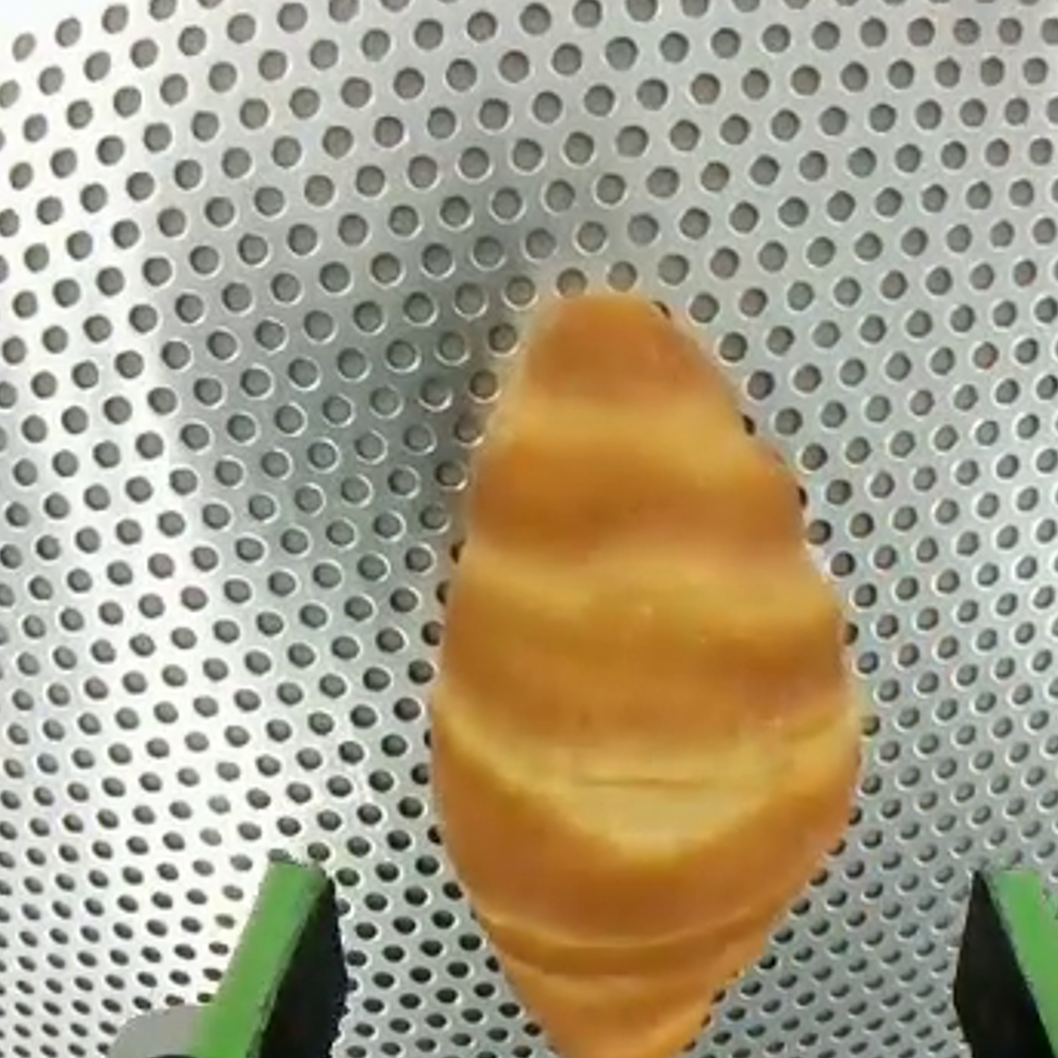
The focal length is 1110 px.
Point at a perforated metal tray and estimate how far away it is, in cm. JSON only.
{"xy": [41, 429], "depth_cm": 17.0}
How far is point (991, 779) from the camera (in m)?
0.22
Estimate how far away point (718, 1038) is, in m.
0.24
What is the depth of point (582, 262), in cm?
17.0
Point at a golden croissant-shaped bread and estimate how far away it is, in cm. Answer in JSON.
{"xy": [644, 678], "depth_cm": 15.0}
